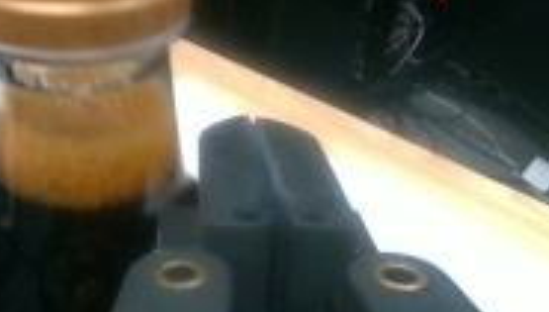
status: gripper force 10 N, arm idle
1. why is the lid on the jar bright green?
it's not green, it's a copper-orange colour.
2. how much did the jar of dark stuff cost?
can't tell that from the photo.
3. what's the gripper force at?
10 N
4. Estimate how far from the lens the bottle at (69, 141) is.
Estimated at 4.5 inches.
5. From the camera, how far is the spot at (494, 16)?
Close to 70.8 inches.
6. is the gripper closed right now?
yes, its two dark fingers look pressed together.
